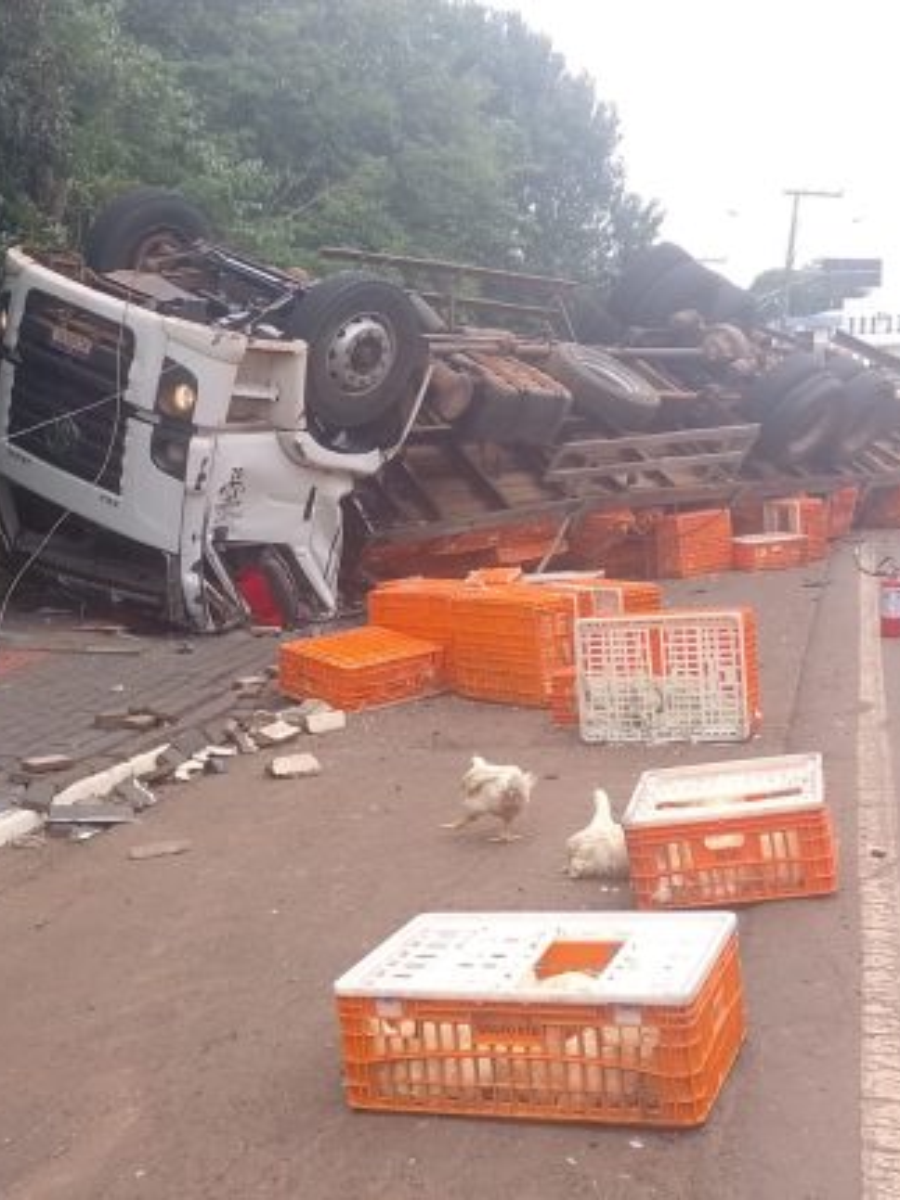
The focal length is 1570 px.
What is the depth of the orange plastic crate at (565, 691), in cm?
877.3
